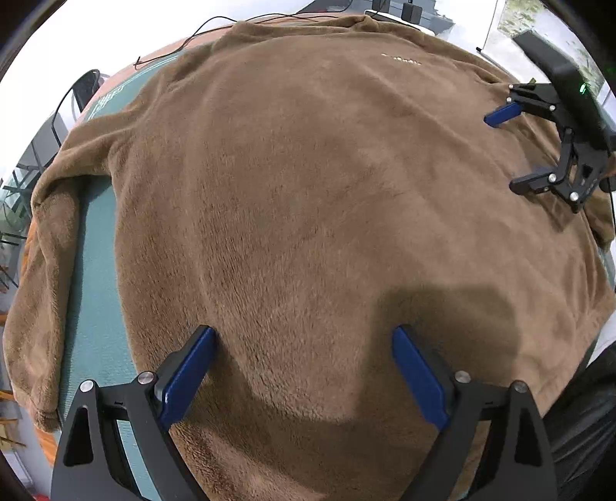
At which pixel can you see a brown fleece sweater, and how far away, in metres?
(300,185), 0.125 metres

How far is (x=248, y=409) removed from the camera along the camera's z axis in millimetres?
97

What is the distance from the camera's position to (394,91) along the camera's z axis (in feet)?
0.485

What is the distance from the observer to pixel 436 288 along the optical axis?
0.352 ft

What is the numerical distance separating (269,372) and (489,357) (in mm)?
119

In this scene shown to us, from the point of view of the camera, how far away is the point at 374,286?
0.110 metres

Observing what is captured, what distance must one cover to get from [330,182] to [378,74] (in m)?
0.142

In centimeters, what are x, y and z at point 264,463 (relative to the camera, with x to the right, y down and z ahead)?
(-2.0, 10.3, 8.7)

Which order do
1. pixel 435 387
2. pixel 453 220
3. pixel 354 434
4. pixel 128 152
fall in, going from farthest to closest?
pixel 128 152 > pixel 453 220 > pixel 354 434 > pixel 435 387

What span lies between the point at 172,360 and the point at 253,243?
0.224ft

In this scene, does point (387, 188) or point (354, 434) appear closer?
point (354, 434)

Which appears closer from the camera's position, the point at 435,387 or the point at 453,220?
the point at 435,387

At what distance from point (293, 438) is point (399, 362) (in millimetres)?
63

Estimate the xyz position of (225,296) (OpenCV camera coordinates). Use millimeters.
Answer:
(-38, 17, 111)

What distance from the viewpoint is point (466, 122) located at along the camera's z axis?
14.3 centimetres

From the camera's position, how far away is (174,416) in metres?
0.060

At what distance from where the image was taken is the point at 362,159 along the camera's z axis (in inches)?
5.04

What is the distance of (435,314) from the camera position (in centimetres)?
10.4

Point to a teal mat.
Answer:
[96,308]
